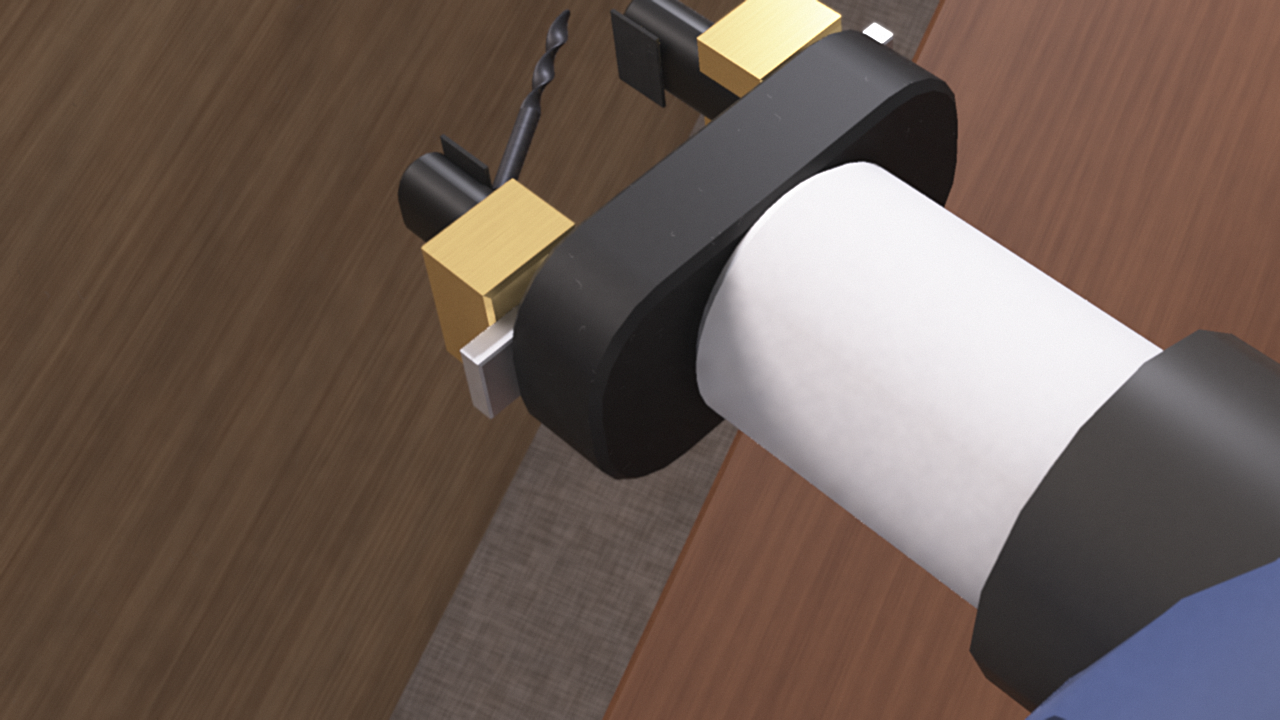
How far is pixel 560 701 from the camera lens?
4.948ft

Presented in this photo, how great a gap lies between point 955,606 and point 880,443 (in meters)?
0.249

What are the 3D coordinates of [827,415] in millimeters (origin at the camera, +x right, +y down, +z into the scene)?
(34, 10, 404)

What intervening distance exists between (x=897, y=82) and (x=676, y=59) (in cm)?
5.7

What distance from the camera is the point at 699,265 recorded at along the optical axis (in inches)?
16.24

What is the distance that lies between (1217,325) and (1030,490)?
317 millimetres

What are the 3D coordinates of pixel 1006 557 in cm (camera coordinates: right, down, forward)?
(6.1, 3.3, 37.4)

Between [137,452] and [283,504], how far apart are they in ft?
0.690

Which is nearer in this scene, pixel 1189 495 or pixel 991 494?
pixel 1189 495

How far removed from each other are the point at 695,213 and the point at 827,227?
0.083ft

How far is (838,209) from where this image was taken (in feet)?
1.356

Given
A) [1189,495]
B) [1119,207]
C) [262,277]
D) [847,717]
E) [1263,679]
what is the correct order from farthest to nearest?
[262,277], [1119,207], [847,717], [1189,495], [1263,679]

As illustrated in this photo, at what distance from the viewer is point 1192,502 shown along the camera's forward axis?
0.359 metres

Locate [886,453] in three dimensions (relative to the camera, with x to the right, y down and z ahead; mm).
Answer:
(43, 16, 397)

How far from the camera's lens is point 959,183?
0.698m

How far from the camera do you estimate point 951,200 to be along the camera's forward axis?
69.6 centimetres

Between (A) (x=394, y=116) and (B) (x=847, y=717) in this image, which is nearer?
(B) (x=847, y=717)

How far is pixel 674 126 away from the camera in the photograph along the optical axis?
1646 millimetres

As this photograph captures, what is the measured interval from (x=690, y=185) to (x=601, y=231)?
0.020 m

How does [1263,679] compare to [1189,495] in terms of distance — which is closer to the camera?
[1263,679]

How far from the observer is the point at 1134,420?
36.9 centimetres

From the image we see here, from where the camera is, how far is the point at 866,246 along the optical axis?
40.7cm

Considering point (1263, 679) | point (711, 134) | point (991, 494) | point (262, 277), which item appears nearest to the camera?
point (1263, 679)
